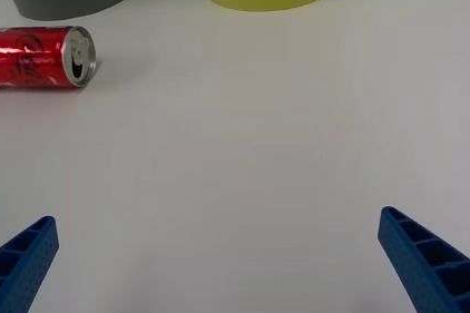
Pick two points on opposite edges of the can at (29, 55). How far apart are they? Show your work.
Real size ≈ 5.3 cm
Edges: (29, 27), (29, 88)
Size in the image = 88 - 27 = 61 px
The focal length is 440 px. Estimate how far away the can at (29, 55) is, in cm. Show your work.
Depth = focal length * real size / size in the image = 440 * 5.3 / 61 = 38.2 cm
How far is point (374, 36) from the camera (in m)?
0.40
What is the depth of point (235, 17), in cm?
46.5
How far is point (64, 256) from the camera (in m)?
0.24
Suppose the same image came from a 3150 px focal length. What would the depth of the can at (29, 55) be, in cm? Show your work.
Depth = focal length * real size / size in the image = 3150 * 5.3 / 61 = 273.7 cm
